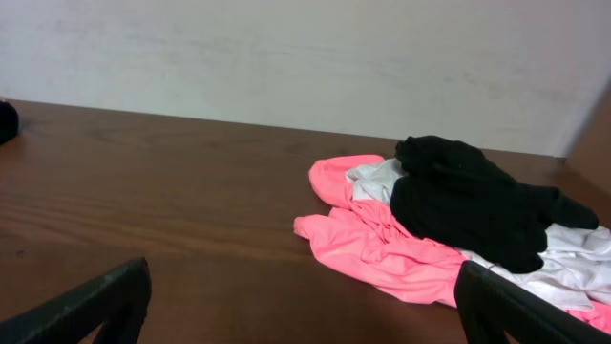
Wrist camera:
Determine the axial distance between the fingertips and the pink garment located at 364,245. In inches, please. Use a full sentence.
In the gripper's forward direction, the gap from the tips to the pink garment located at 364,245 measures 7.5 inches.
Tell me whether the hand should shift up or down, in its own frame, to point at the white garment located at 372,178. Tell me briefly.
Shift down.
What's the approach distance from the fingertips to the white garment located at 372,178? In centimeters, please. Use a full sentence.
Along the tool axis, the white garment located at 372,178 sits beyond the tool tip by 30.0 centimeters.
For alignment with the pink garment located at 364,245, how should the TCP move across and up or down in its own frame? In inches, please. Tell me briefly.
It's 2.5 inches right and 5.3 inches down.
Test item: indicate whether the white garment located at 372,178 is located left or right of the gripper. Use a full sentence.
Measured against the claw, the white garment located at 372,178 lies right.
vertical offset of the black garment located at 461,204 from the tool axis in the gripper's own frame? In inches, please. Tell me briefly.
You'd move 3.7 inches down.
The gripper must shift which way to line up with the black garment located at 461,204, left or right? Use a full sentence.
From the hand's current position, the black garment located at 461,204 is to the right.
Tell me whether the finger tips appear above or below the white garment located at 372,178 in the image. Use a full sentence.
The finger tips appear below the white garment located at 372,178 in the image.
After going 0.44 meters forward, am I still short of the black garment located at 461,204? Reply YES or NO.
NO
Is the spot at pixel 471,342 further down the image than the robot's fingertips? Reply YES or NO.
YES.
